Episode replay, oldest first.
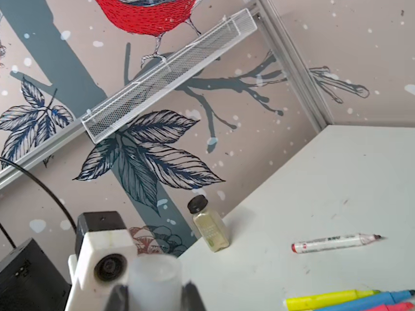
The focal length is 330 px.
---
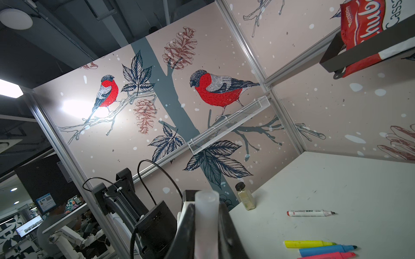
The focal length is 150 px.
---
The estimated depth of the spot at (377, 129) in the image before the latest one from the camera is 77.9 cm.
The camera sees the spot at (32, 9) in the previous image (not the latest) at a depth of 65.7 cm.
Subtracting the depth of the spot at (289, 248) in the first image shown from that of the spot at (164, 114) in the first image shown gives 18.5 cm.
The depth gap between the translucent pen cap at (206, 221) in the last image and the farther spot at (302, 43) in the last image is 48.9 cm.
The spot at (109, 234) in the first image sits 21.0 cm from the camera.
